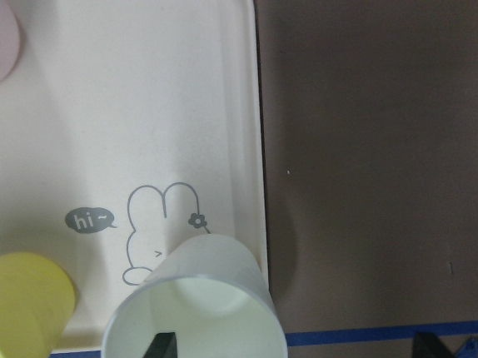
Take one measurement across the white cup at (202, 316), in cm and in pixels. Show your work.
Actual span: about 6.6 cm
Endpoints: (112, 316), (276, 316)
Apparent span = 276 - 112 = 164 px
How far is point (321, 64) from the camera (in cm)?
21.4
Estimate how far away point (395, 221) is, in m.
0.238
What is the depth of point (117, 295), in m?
0.238
